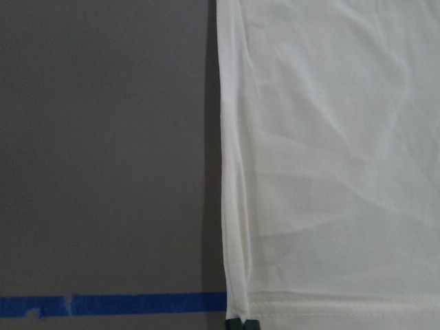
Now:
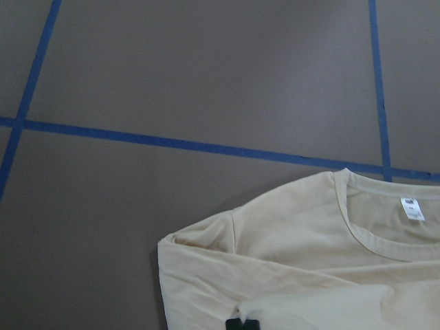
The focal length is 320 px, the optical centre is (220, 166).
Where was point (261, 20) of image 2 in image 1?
out of view
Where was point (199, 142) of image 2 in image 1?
out of view
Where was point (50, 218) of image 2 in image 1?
out of view
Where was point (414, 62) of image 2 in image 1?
out of view
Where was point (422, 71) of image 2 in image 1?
out of view
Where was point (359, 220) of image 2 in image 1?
out of view
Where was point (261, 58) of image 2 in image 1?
out of view
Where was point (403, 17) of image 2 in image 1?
out of view
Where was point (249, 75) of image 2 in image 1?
out of view
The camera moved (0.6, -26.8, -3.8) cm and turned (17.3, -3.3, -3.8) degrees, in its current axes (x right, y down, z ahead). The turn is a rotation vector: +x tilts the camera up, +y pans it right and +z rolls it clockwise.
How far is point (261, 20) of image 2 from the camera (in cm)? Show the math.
In image 1: out of view, so can't triangulate
Depth by eye ~ 37.1 cm
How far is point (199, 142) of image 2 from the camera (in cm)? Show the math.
In image 1: out of view, so can't triangulate
Depth by eye ~ 31.5 cm
